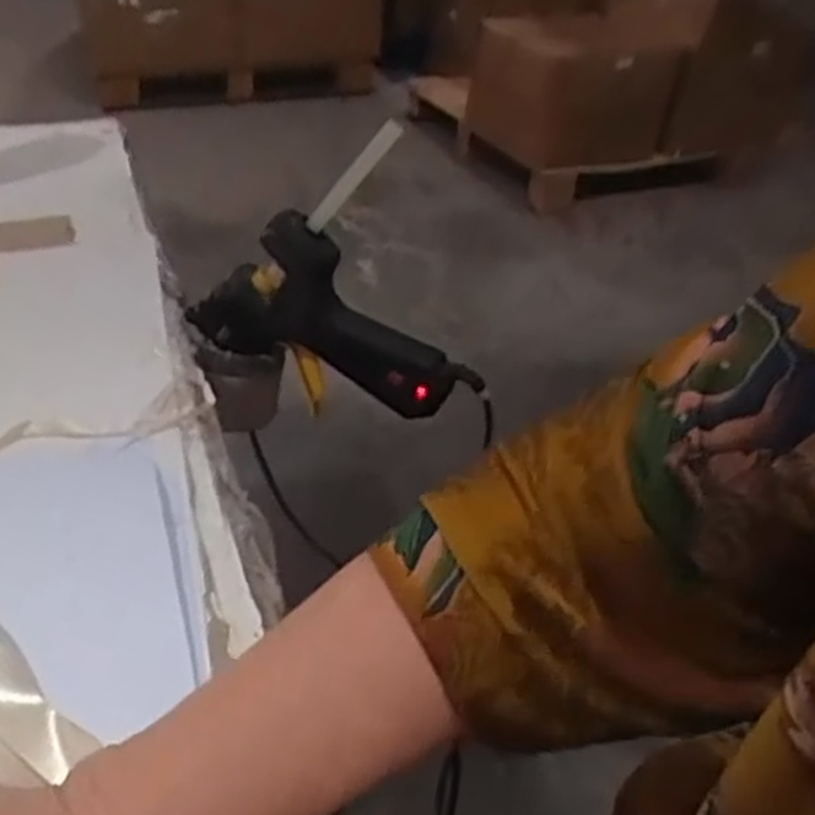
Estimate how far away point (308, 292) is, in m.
0.596
